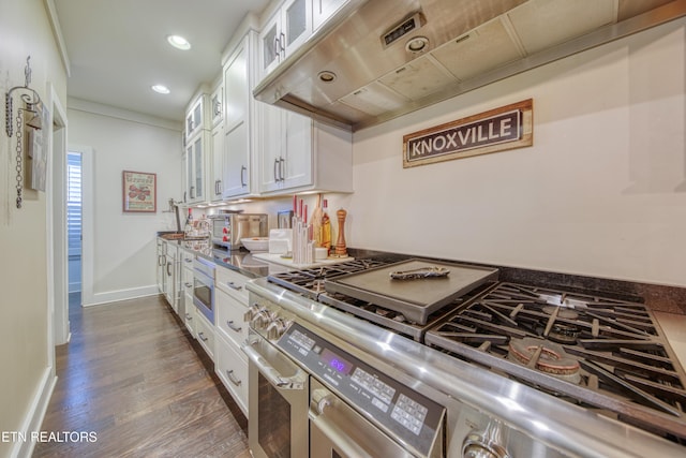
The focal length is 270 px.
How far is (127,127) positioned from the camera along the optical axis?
3.69m

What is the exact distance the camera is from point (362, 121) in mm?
1559

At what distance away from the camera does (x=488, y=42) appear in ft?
2.92

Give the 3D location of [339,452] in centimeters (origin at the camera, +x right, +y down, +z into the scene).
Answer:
(-1, 54, 65)

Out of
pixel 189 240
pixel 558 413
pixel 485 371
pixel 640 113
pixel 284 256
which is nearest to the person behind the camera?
pixel 558 413

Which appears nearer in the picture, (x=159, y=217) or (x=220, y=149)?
(x=220, y=149)

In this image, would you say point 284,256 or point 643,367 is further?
point 284,256

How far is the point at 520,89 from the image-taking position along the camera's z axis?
99 centimetres

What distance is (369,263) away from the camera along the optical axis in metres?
1.30

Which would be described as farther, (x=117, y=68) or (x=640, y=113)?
(x=117, y=68)

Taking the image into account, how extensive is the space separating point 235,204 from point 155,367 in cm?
175

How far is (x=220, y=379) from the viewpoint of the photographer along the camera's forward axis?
1.78 metres

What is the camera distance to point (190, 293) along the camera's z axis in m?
2.35

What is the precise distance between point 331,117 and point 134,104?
349 centimetres

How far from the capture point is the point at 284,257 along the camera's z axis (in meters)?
1.64

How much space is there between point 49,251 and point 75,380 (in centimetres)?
93

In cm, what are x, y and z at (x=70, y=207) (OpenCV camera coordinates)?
(-356, -28, 347)

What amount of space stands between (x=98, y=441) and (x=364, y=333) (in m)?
1.74

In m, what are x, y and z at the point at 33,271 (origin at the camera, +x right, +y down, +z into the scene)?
(-1.78, 0.25, 1.53)

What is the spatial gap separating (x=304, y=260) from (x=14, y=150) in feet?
4.68

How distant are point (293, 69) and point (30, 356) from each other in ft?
6.60

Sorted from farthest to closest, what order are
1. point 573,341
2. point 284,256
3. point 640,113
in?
point 284,256 > point 640,113 > point 573,341

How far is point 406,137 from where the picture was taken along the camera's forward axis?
53.0 inches
